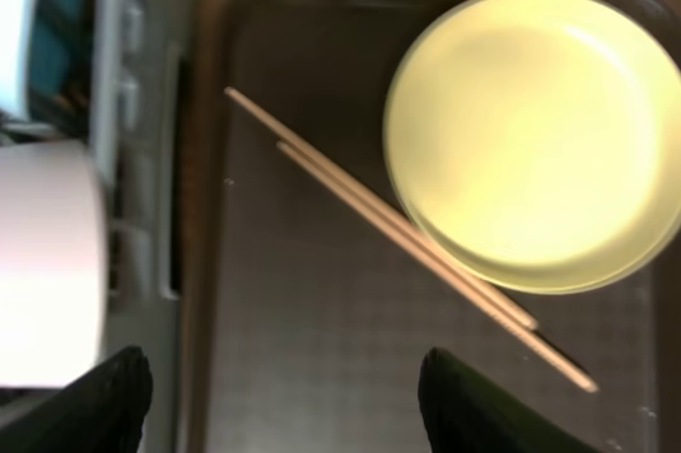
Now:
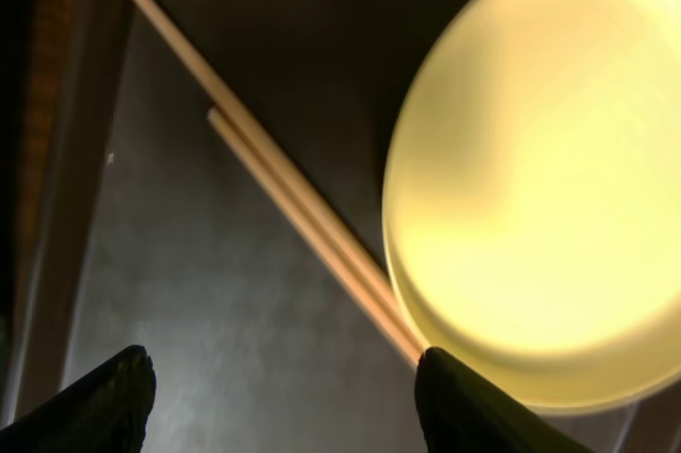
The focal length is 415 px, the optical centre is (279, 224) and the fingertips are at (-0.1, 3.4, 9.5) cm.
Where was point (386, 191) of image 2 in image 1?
[389, 168]
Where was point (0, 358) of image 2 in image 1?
[179, 316]
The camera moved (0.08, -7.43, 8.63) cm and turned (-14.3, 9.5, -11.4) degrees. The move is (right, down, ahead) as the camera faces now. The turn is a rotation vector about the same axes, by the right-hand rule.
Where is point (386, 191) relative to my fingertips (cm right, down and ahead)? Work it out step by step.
Same point in image 1: (389, 168)
Lens distortion: small
Corrected for the turn = (389, 168) rotated by (14.3, -9.5, 11.4) degrees = (342, 78)
Parallax in y = 78 - 191 = -113 px
Pixels from centre = 78 - 224 = -146 px
Depth = (focal length * move down - pixels from centre * move ahead) / parallax = (415 * (-7.43) - (-146) * 8.63) / (-113) = (-3083.45 - (-1259.98)) / (-113) = -1823.47 / (-113) = 16.1 cm
Right of the camera = (x - centre x) * depth / focal length = (386 - 279) * 16.1 / 415 = 4.2 cm
Down from the camera = (y - centre y) * depth / focal length = (191 - 224) * 16.1 / 415 = -1.3 cm
Offset = (right, down, depth) - fingertips = (4.2, -1.3, 16.1) - (-0.1, 3.4, 9.5) = (4.3, -4.7, 6.6) cm
If I closed now, would that point be between the fingertips? no
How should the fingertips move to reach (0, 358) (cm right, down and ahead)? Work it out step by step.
Same point in image 1: (179, 316)
Lens distortion: small
Corrected for the turn = (179, 316) rotated by (14.3, -9.5, 11.4) degrees = (98, 184)
Parallax in y = 184 - 358 = -174 px
Pixels from centre = 184 - 224 = -40 px
Depth = (focal length * move down - pixels from centre * move ahead) / parallax = (415 * (-7.43) - (-40) * 8.63) / (-174) = (-3083.45 - (-345.2)) / (-174) = -2738.25 / (-174) = 15.7 cm
Right of the camera = (x - centre x) * depth / focal length = (0 - 279) * 15.7 / 415 = -10.6 cm
Down from the camera = (y - centre y) * depth / focal length = (358 - 224) * 15.7 / 415 = 5.1 cm
Offset = (right, down, depth) - fingertips = (-10.6, 5.1, 15.7) - (-0.1, 3.4, 9.5) = (-10.5, 1.7, 6.2) cm
If I closed now, would that point be between the fingertips? no
